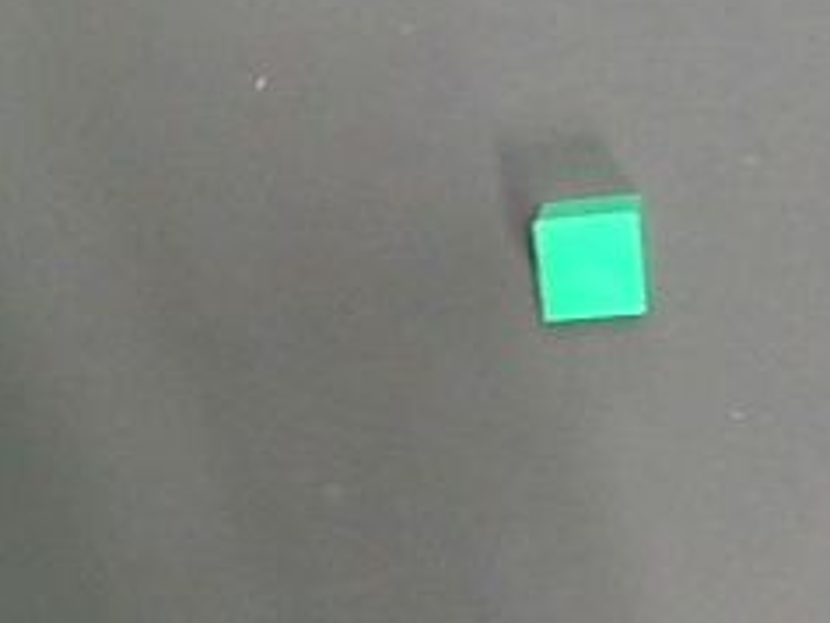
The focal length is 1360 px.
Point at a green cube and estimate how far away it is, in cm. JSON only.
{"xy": [590, 267], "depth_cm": 48.6}
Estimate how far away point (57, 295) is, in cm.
52.9
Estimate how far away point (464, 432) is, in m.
0.531
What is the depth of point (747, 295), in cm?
50.1
